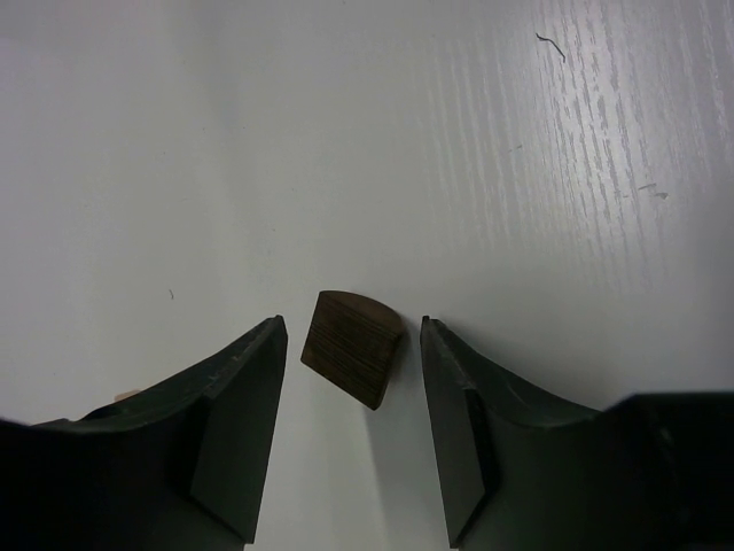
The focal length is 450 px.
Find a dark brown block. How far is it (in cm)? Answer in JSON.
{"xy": [356, 333], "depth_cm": 15.1}
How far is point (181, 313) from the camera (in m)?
0.241
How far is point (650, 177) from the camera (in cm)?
11.4
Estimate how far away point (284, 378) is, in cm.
19.9
